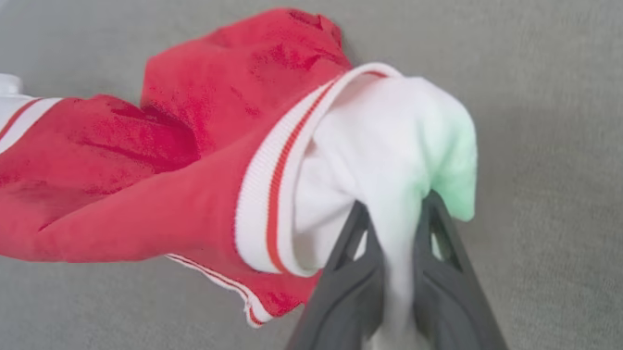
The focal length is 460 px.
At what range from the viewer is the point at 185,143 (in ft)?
1.152

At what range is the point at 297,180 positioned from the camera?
0.110 meters

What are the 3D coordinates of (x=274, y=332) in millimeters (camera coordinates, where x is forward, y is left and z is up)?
(300, 21, -96)

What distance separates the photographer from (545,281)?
9.37 inches

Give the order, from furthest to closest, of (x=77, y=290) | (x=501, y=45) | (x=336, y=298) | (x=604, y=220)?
(x=77, y=290), (x=501, y=45), (x=604, y=220), (x=336, y=298)

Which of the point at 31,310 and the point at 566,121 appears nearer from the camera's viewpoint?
the point at 566,121

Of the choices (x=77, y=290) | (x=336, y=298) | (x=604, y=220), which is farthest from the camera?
(x=77, y=290)

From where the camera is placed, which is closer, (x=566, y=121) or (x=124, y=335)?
(x=566, y=121)

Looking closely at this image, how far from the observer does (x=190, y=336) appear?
32.8 centimetres

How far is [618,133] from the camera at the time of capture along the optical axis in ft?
0.806

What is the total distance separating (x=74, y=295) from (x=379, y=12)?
32.4 centimetres

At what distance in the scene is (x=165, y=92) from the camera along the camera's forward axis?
363mm

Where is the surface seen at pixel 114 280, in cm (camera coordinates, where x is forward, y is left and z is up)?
(37.5, 14.2, -7.6)

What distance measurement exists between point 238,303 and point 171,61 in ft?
0.591

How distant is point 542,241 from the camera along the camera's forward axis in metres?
0.245

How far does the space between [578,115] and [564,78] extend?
0.030 m

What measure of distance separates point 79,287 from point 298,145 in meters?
0.341

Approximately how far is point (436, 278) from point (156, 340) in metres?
0.308

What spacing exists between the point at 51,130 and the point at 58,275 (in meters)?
0.127

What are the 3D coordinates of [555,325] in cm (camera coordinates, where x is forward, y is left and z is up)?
(23.0, -12.7, -7.9)

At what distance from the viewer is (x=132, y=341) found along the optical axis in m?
0.350

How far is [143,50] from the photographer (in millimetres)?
479

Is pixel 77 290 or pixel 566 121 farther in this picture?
pixel 77 290
